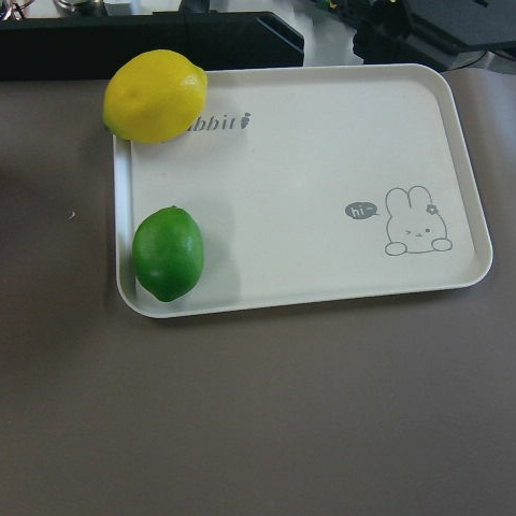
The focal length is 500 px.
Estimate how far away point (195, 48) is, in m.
0.45
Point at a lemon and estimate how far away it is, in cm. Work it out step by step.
Position in the image: (156, 96)
Edges: (105, 91), (204, 101)
Size in the image = √((204 - 105)² + (101 - 91)²) = 100 px
Actual size ≈ 7.6 cm
Depth = focal length × actual size / size in the image = 500 × 7.6 / 100 = 38.0 cm
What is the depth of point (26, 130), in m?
0.43
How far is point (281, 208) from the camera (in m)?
0.43
